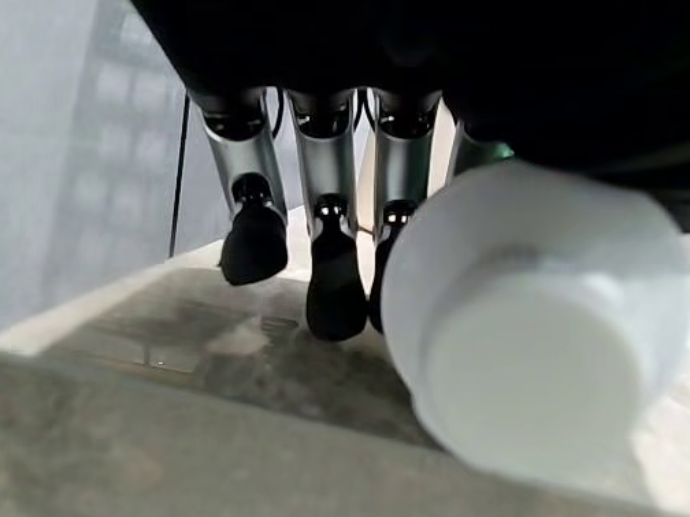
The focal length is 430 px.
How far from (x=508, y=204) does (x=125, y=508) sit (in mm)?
118

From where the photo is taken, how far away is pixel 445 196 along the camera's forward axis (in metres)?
0.068

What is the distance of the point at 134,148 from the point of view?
22.47 inches

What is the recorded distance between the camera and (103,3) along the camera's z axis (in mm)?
549

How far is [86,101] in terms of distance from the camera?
1.858 feet

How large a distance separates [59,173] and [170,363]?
0.586 meters

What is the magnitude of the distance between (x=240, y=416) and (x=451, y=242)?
0.226 feet

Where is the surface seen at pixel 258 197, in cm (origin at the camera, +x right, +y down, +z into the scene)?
(-2.5, -1.7, 12.5)

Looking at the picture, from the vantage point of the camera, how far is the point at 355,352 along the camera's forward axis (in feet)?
0.406

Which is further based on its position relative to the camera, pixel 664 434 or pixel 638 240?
pixel 664 434

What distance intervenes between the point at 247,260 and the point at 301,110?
0.139 feet

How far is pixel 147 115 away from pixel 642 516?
0.617 meters

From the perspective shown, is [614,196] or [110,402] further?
[110,402]

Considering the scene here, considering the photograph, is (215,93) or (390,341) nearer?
(390,341)

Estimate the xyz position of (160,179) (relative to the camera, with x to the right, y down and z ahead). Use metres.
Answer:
(-0.239, -0.102, 0.574)

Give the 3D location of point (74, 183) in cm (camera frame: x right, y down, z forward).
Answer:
(-35.1, -9.6, 58.2)

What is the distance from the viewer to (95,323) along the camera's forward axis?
0.408ft

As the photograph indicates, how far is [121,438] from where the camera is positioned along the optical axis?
10.8cm

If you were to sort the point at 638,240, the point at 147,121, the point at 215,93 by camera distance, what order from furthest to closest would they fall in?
1. the point at 147,121
2. the point at 215,93
3. the point at 638,240

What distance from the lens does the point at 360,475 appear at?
3.94 inches

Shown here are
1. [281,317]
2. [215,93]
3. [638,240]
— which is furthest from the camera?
[281,317]

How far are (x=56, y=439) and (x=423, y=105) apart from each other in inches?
4.87

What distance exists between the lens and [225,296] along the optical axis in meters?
0.154
